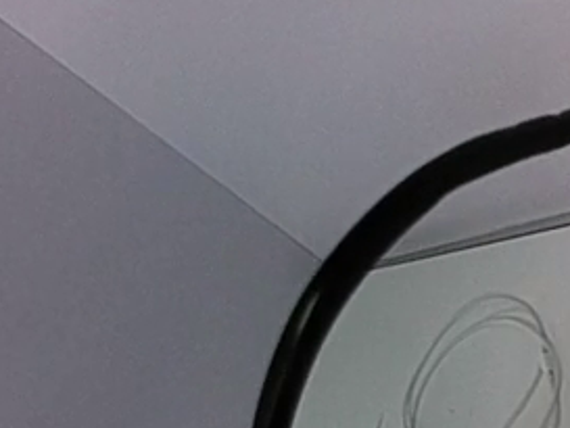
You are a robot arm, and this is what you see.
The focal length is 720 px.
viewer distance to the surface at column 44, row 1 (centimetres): 63.5
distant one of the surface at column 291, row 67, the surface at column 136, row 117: surface at column 136, row 117
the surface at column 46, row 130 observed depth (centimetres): 68.6
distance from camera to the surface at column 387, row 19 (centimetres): 52.7
